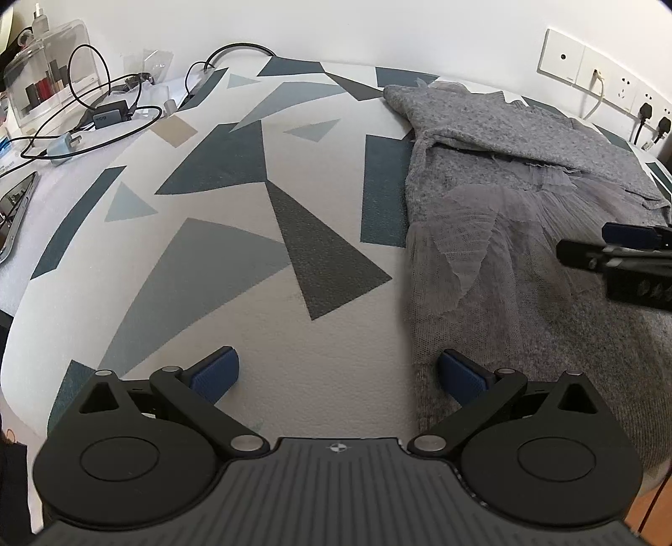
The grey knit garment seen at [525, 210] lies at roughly 211mm from the camera.
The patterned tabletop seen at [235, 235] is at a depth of 206mm.
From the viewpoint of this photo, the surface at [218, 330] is 164mm away.
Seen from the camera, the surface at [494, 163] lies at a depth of 248mm.
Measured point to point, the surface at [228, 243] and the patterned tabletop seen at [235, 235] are 8mm apart.
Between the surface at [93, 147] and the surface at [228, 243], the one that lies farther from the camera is the surface at [93, 147].
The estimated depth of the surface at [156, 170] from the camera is 261mm.
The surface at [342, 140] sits 277mm from the camera.
